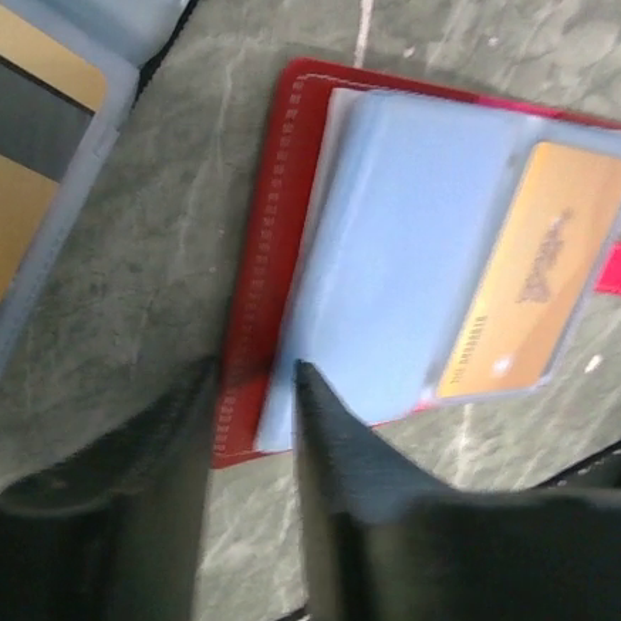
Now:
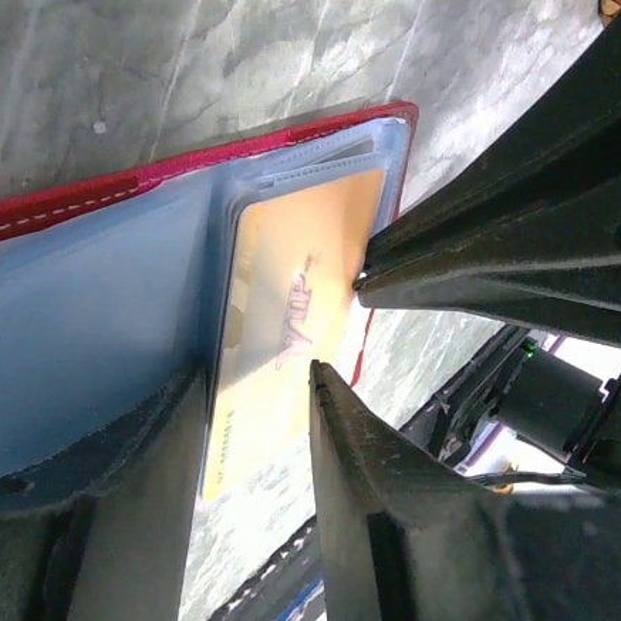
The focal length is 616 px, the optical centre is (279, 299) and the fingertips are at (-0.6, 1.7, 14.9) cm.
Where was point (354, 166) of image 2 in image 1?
[615, 147]
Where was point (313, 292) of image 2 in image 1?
[563, 244]
